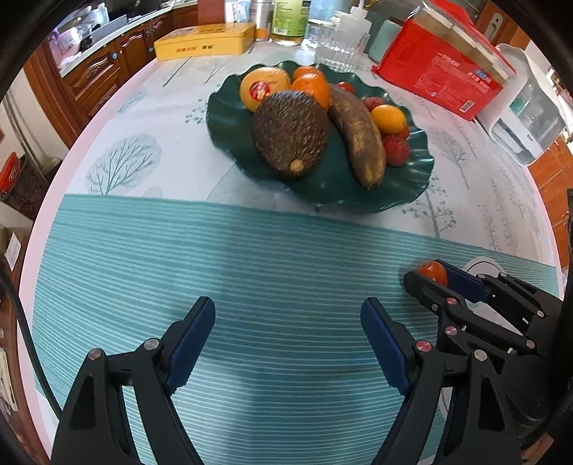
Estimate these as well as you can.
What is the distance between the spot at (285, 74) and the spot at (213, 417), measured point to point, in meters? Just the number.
0.292
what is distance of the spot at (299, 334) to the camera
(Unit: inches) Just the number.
5.4
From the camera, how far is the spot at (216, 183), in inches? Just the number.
6.7
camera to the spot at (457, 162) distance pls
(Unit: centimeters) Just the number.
24.0
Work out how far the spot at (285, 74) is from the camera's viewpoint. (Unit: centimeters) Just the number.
16.8
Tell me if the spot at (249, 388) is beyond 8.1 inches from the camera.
No.
